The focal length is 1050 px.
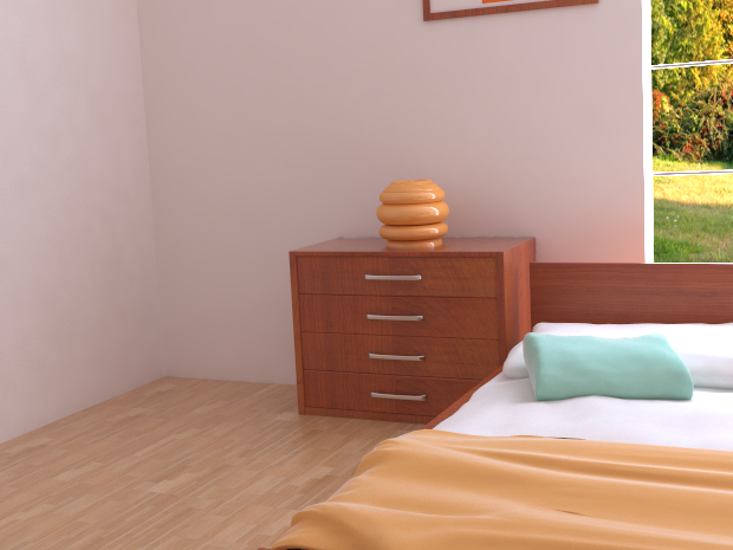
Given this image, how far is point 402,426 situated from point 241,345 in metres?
1.03

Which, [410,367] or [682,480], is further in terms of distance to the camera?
[410,367]

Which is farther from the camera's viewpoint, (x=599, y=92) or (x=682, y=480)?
(x=599, y=92)

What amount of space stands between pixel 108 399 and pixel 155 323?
1.47 feet

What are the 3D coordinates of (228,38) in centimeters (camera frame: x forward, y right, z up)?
(430, -57, 98)

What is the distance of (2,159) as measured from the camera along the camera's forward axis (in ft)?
12.2

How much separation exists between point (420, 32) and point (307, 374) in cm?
135

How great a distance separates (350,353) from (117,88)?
1534 mm

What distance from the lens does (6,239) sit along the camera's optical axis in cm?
374

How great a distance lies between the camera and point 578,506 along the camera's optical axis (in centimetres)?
201

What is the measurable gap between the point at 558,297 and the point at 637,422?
1.12m

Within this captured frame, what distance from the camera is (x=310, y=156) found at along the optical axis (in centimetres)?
423

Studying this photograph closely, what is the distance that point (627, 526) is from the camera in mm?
1898

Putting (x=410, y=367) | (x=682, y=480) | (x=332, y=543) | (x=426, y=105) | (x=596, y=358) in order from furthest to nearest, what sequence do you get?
(x=426, y=105)
(x=410, y=367)
(x=596, y=358)
(x=682, y=480)
(x=332, y=543)

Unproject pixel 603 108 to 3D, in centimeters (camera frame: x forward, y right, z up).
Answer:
(374, 83, 59)

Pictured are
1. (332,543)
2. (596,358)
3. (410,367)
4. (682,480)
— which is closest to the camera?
(332,543)

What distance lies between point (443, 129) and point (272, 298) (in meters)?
1.03

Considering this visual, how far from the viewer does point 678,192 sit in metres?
5.66

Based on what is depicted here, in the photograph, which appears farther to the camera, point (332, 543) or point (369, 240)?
point (369, 240)

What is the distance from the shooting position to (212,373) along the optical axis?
4.57 m

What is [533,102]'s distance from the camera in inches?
151

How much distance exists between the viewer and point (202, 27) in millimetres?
4335

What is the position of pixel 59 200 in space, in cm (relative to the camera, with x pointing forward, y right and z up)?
(401, -119, 29)
